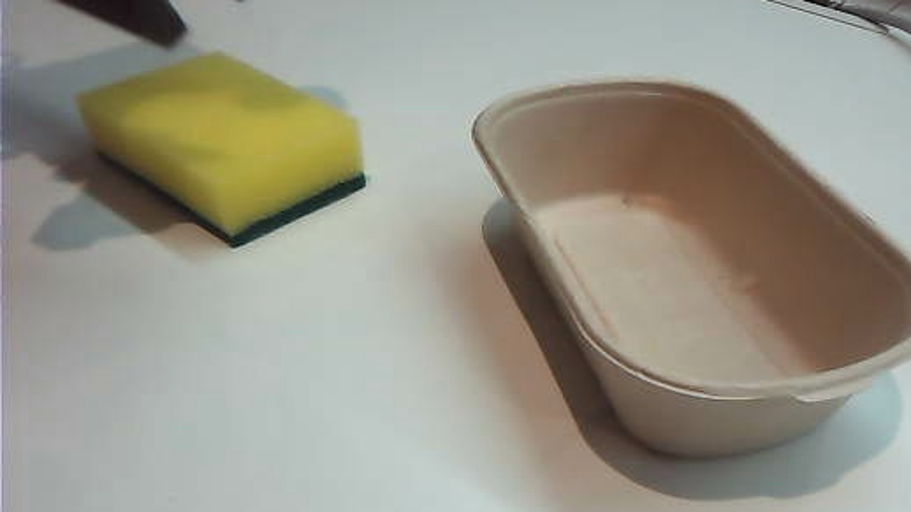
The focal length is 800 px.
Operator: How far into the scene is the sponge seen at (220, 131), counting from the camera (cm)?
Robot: 32.6 cm
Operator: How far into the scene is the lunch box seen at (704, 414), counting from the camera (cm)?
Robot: 22.0 cm
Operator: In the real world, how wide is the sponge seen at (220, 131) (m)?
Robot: 0.106 m
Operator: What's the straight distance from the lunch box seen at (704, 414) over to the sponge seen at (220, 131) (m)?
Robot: 0.234 m
